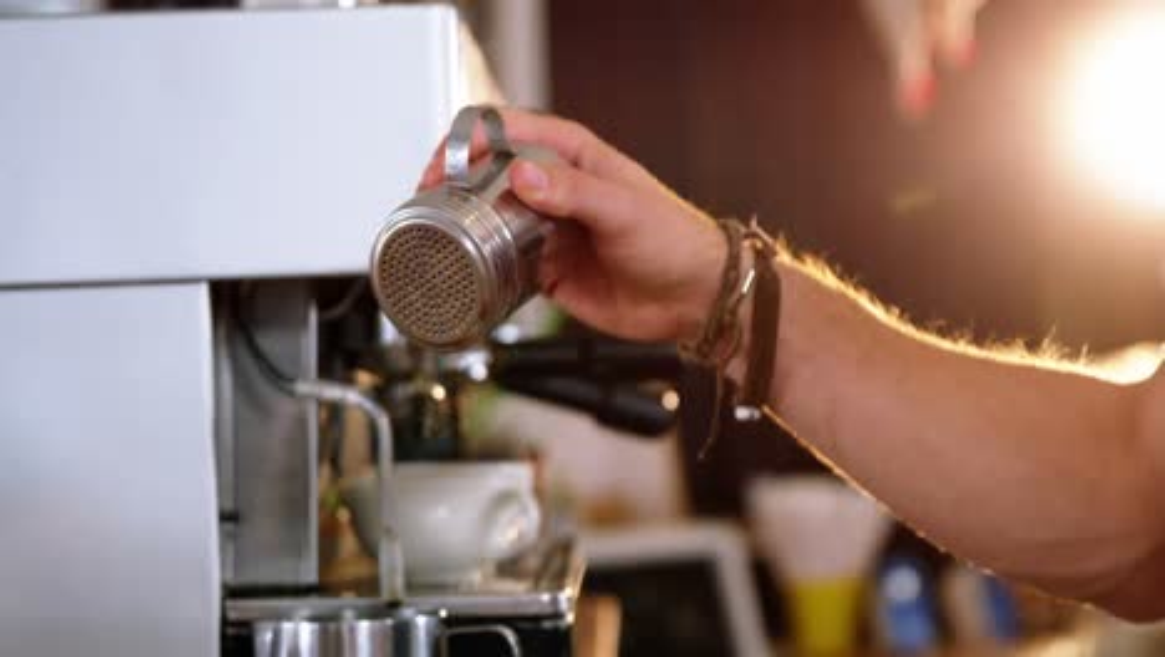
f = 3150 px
What's the as-the-crow-flies distance from the stainless steel shaker at pixel (461, 245) to the white ceramic cup at pixel (451, 516)? A rough figure will do. Say it as you would aloud. -> thirty-seven centimetres
How much jaw opening does the stainless steel shaker at pixel (461, 245) require? A rough figure will do. Say it as you would aloud. -> seven centimetres
How far back from the lens is the stainless steel shaker at pixel (461, 245)? A rough figure will do. Say it as you would aloud. -> one hundred forty-one centimetres
How far from the camera would you say the white ceramic cup at pixel (451, 516) is? A rough figure will do. Say it as you would aloud. -> one hundred seventy-five centimetres
how wide would u say the steam wand at pixel (382, 446) is
A rough figure will do. Say it as you would aloud. -> one centimetre
